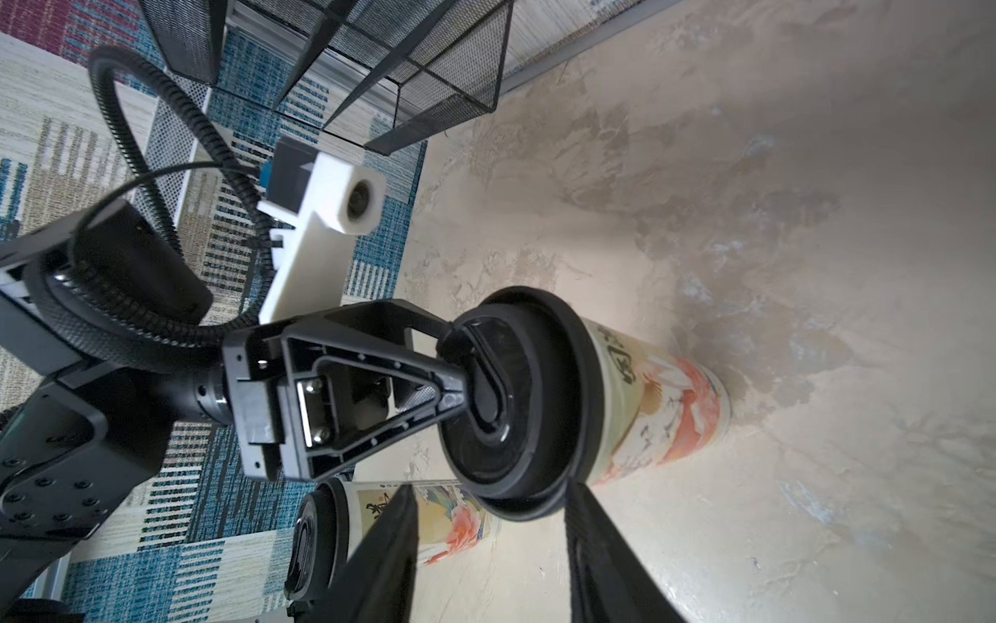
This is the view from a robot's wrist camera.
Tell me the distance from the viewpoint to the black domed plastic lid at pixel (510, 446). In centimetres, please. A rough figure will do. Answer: Close to 13 cm.
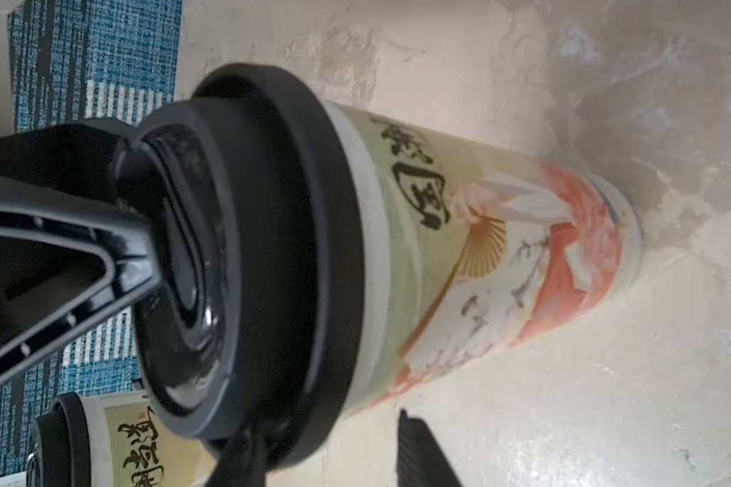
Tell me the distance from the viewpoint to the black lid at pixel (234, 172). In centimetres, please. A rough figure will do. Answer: Close to 10 cm.
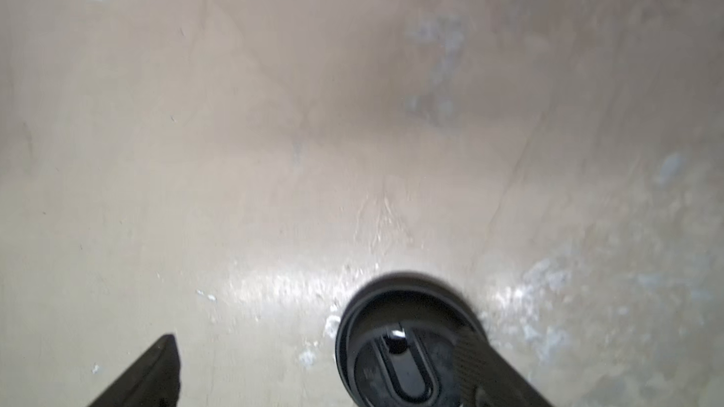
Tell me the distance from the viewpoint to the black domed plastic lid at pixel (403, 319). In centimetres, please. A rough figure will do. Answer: Close to 19 cm.
